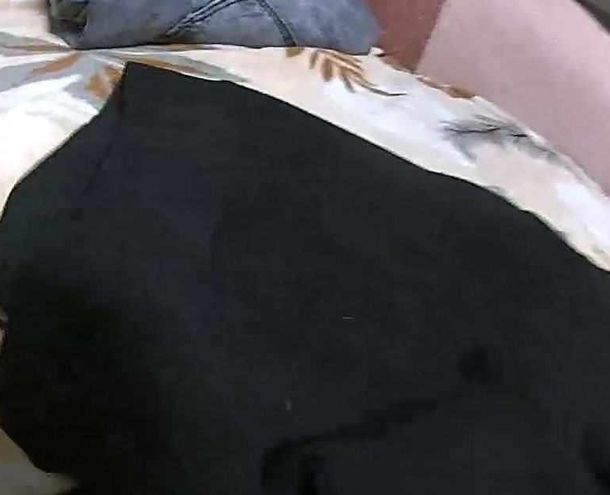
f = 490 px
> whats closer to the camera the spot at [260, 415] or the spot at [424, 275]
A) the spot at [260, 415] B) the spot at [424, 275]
A
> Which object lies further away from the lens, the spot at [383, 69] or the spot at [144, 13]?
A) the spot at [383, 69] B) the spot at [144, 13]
A
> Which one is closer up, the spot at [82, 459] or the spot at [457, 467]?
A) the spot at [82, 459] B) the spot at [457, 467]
A
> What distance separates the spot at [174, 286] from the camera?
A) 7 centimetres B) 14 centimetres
B
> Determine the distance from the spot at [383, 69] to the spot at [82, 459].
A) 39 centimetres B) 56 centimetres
A
